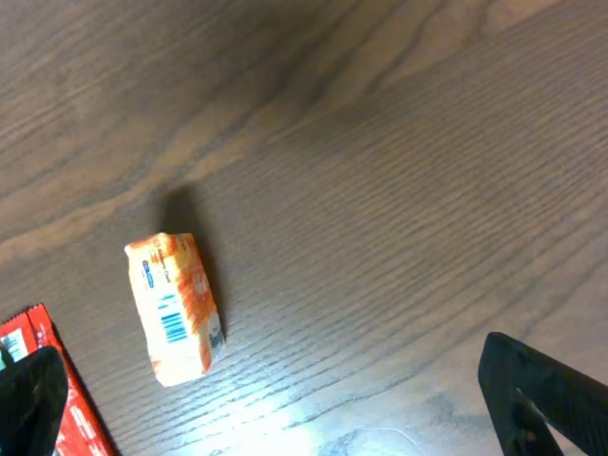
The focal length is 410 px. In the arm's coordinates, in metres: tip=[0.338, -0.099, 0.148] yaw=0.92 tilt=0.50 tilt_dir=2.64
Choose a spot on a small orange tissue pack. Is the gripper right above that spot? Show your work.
Small orange tissue pack: pixel (175, 304)
Spot straight below the gripper: (285, 299)
Offset right in the image ≈ -0.052 m
Offset up in the image ≈ 0.003 m
Image right, in the arm's axes = (cos(yaw), sin(yaw)) = (cos(0.92), sin(0.92)) = (0.606, 0.796)
Image up, in the arm's axes = (-sin(yaw), cos(yaw)) = (-0.796, 0.606)
Move = offset right × image right + offset up × image up = -0.052 × (0.606, 0.796) + 0.003 × (-0.796, 0.606) = (-0.034, -0.040) m
New position = tip + move = (0.338, -0.099) + (-0.034, -0.040) = (0.304, -0.139) m
Distance to move = √((-0.034)² + (-0.040)²) = 0.052 m
Lined up (within 0.02 m)? 0.052 ≥ 0.02, so no
